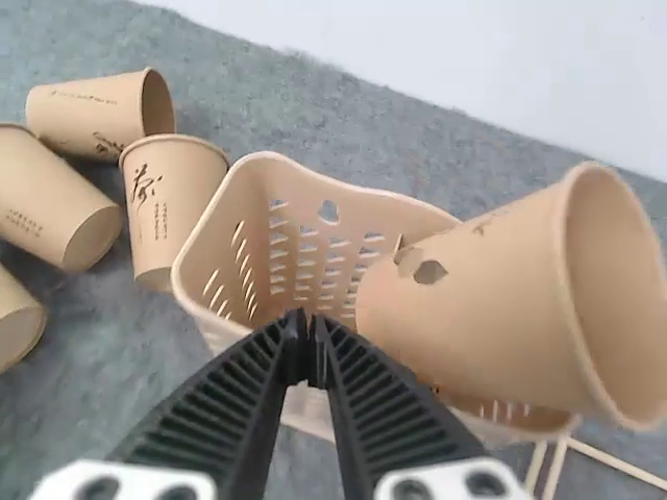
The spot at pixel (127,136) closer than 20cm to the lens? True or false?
false
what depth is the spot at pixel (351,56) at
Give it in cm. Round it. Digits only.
46
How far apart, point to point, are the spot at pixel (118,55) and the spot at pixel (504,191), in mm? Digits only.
386
